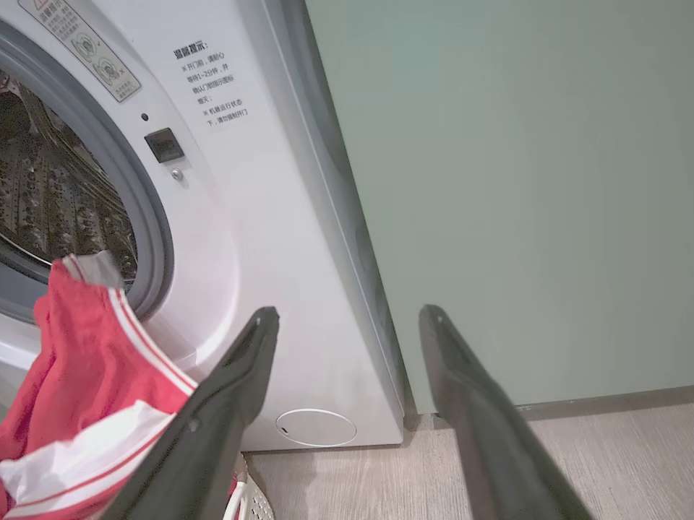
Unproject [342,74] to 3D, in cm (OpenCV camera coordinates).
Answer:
(-0.3, -12.2, 24.4)

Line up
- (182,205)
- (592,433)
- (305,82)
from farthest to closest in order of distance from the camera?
(592,433)
(182,205)
(305,82)

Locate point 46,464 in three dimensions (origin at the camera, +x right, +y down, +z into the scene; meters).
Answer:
(-0.269, 0.183, 0.293)

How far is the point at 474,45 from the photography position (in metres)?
0.230

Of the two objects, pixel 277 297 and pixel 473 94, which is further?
pixel 277 297

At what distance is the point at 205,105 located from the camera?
0.247 meters

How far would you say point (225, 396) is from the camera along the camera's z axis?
7.4 centimetres

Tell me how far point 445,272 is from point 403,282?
0.134ft

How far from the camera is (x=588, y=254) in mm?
312

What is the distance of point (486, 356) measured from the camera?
39.7 centimetres

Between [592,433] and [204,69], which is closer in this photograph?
[204,69]

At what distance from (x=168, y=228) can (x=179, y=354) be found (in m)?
0.188

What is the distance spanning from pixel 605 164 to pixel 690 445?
1.446ft

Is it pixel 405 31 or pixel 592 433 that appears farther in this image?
pixel 592 433

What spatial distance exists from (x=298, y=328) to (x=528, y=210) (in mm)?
242

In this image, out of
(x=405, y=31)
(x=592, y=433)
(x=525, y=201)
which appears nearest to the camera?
(x=405, y=31)

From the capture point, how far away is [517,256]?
31.6 centimetres

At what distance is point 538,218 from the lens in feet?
0.967

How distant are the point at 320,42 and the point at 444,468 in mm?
536

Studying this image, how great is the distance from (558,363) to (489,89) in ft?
1.039

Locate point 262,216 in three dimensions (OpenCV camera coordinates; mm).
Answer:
(-69, -35, 293)

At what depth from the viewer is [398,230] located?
0.310 meters

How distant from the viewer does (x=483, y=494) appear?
0.060 meters
